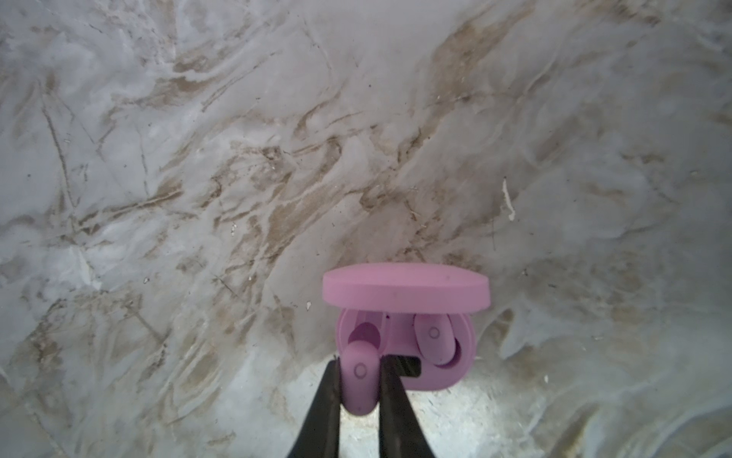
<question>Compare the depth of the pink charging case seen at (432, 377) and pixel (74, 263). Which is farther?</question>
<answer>Pixel (74, 263).</answer>
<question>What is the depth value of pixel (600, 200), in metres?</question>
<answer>0.115 m.</answer>
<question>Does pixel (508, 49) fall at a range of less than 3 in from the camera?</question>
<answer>No.</answer>
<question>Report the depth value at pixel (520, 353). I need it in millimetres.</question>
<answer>117 mm.</answer>
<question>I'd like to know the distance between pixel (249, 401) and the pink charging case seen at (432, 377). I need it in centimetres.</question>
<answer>10.0 cm.</answer>
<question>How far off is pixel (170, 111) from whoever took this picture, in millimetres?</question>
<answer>157 mm.</answer>
